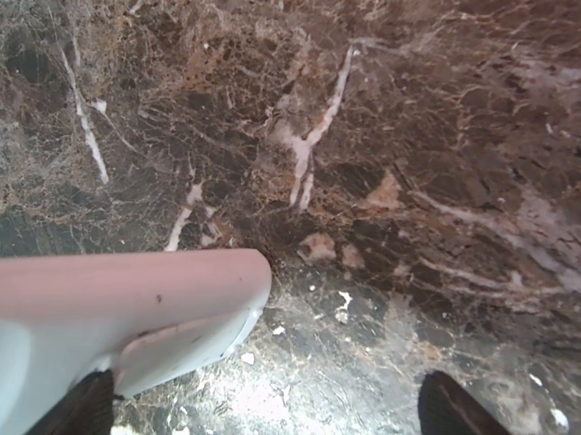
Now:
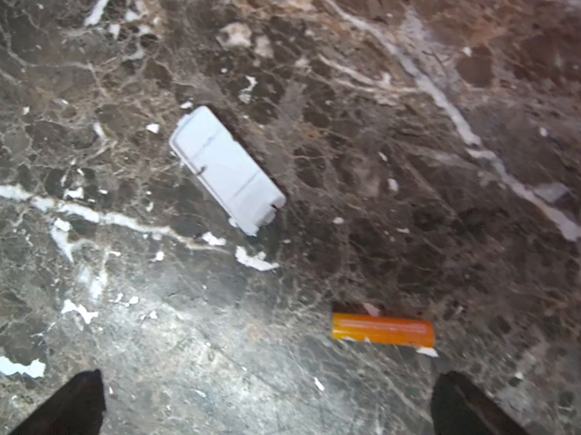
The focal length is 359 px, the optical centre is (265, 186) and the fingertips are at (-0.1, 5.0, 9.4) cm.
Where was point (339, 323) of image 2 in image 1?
out of view
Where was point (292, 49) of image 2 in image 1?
[386, 255]
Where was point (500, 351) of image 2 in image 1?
out of view
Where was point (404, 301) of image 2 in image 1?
out of view
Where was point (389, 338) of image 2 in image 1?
out of view
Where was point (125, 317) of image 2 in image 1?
out of view
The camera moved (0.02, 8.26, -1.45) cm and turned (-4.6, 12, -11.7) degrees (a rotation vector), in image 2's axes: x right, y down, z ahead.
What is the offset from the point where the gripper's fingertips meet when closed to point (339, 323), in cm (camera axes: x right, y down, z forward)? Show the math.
Match in image 1: out of view, so can't triangulate
Depth ≈ 15.6 cm
Right of the camera ≈ 3.2 cm
Down from the camera ≈ 5.6 cm
Offset = (right, down, depth) - fingertips = (3.2, 5.6, 15.6) - (-0.1, 5.0, 9.4) = (3.3, 0.6, 6.2) cm
Would closing now pinch that exact spot? no
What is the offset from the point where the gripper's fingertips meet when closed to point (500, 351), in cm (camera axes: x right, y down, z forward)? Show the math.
Match in image 1: out of view, so can't triangulate
Depth ≈ 15.6 cm
Right of the camera ≈ 10.3 cm
Down from the camera ≈ 6.7 cm
Offset = (right, down, depth) - fingertips = (10.3, 6.7, 15.6) - (-0.1, 5.0, 9.4) = (10.4, 1.7, 6.2) cm
Would closing now pinch that exact spot? no
